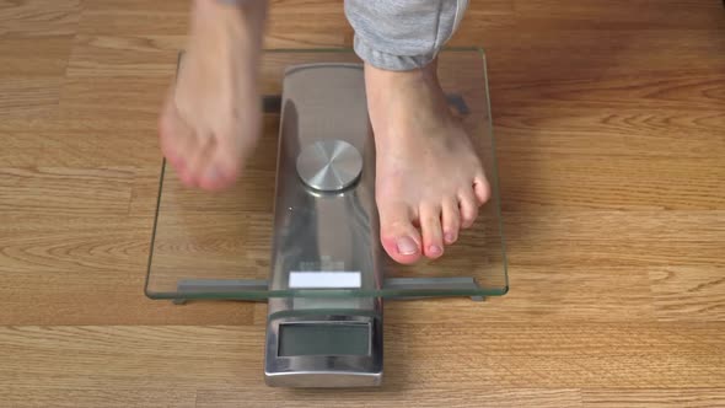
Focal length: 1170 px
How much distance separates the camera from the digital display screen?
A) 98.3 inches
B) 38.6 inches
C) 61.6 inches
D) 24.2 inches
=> B
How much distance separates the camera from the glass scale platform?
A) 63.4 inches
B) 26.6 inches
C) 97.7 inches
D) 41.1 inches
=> D
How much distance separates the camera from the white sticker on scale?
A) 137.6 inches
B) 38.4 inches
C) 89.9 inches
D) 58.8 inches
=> B
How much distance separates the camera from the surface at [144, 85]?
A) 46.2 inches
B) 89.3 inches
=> A
